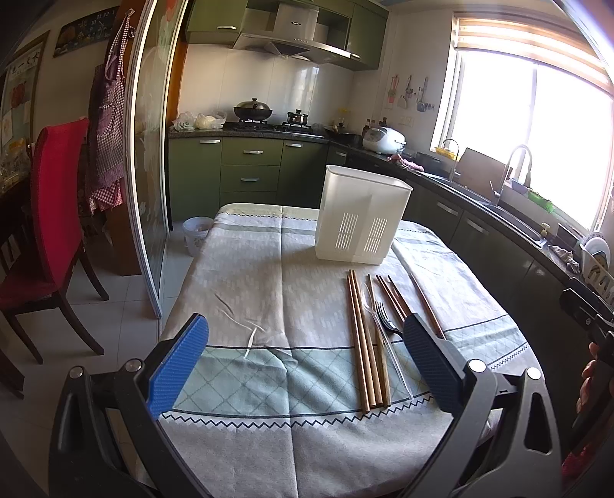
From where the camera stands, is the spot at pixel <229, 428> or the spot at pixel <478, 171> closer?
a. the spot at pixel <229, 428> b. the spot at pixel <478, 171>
a.
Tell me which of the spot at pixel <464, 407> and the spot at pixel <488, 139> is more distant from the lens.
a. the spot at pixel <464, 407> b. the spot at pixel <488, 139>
b.
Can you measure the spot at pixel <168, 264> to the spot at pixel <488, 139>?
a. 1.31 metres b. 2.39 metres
b.
